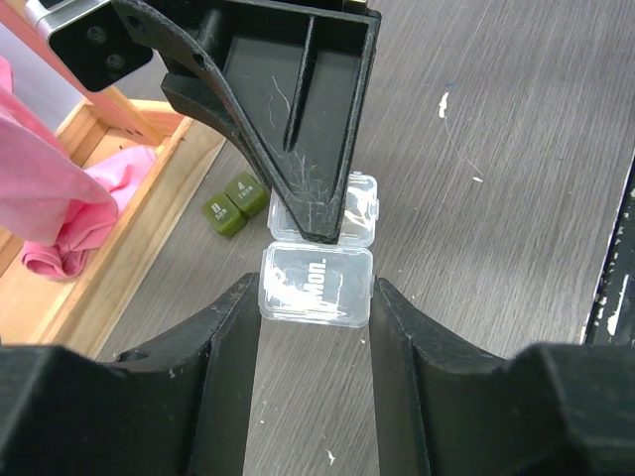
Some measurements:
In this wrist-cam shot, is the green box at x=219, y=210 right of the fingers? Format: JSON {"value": false}
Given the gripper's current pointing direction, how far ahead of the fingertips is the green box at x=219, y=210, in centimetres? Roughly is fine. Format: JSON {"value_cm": 17}
